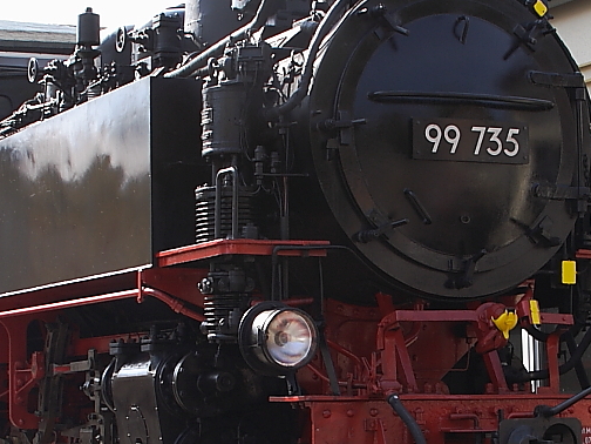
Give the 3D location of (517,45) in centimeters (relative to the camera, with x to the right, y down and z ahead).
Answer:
(99, -78, 643)

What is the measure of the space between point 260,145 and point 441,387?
1.36 m

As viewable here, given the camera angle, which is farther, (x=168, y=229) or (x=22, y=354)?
(x=22, y=354)

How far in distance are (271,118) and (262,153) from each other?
0.16 metres

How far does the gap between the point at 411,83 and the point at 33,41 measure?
15.4 m

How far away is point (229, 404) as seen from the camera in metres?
6.22

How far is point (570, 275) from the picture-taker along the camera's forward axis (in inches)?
260

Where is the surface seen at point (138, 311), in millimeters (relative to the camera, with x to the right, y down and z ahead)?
(-778, 449, 7239)

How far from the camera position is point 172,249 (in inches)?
251

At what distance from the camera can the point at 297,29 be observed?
6312 mm

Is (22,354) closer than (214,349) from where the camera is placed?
No

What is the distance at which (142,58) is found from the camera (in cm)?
763

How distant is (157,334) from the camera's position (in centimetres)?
649

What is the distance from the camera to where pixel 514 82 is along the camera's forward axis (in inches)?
251

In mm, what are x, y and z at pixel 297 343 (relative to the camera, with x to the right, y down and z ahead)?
(7, 479, 5685)

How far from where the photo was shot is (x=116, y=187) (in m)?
6.73

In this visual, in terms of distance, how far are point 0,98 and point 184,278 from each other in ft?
14.8

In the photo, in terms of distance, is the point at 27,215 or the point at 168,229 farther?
the point at 27,215

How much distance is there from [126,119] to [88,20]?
87.7 inches

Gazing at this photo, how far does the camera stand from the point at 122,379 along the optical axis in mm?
6531

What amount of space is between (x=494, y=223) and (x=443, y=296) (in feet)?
1.32
